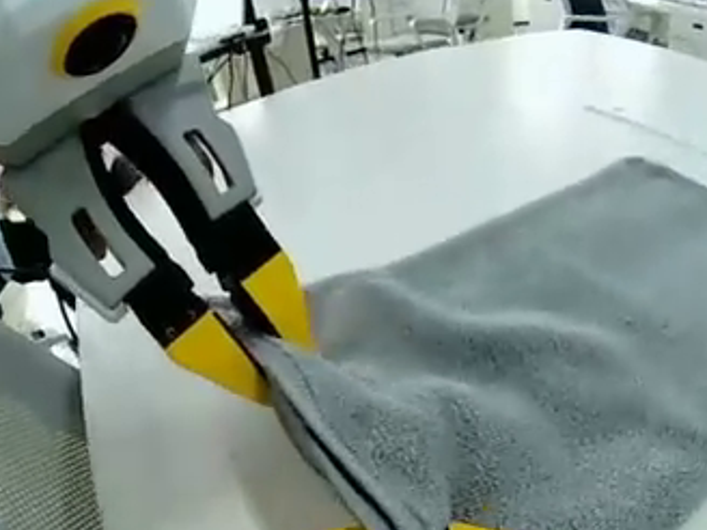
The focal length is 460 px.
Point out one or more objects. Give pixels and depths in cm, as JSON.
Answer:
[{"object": "towel", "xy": [595, 328], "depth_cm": 18.8}]

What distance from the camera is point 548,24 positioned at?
2941 mm

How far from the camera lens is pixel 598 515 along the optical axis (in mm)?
121

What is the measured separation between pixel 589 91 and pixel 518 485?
0.570 metres

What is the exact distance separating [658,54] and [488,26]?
3372 mm

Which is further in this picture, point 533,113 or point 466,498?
point 533,113

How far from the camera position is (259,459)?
0.628ft

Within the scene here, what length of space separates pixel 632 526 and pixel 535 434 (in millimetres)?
53

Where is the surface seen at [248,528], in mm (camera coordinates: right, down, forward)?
(-47, 109, 164)

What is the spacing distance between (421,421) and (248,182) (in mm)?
102

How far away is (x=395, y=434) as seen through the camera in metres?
0.128

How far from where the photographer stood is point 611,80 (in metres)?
0.574

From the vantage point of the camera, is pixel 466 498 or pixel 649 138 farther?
pixel 649 138

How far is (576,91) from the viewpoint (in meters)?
0.536

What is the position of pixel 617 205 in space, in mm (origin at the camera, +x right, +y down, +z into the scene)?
(177, -45, 271)

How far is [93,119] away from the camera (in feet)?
0.443

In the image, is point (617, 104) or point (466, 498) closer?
point (466, 498)

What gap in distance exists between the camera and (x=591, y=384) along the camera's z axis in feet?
0.541
